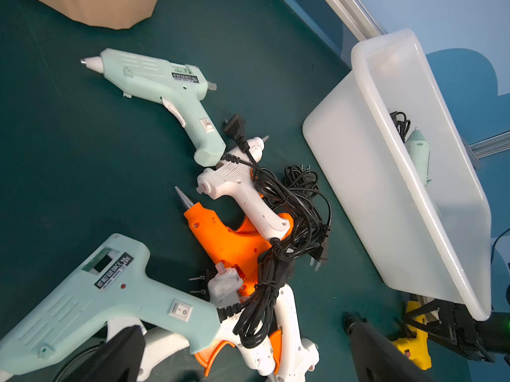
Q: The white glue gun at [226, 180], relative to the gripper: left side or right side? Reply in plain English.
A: Pretty sure it's left.
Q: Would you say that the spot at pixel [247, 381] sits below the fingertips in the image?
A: Yes.
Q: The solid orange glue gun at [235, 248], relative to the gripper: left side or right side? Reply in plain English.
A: Pretty sure it's left.
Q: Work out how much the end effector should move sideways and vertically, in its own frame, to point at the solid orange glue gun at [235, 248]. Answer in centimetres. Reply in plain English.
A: Move 1.4 cm left and 4.2 cm down.
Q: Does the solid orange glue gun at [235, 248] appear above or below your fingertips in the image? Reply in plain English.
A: The solid orange glue gun at [235, 248] appears above the fingertips in the image.
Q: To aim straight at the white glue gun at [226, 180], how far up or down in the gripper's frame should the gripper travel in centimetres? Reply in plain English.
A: I'd say 1.1 cm up.
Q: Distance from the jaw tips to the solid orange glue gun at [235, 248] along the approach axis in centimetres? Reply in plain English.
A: Close to 10.8 cm.
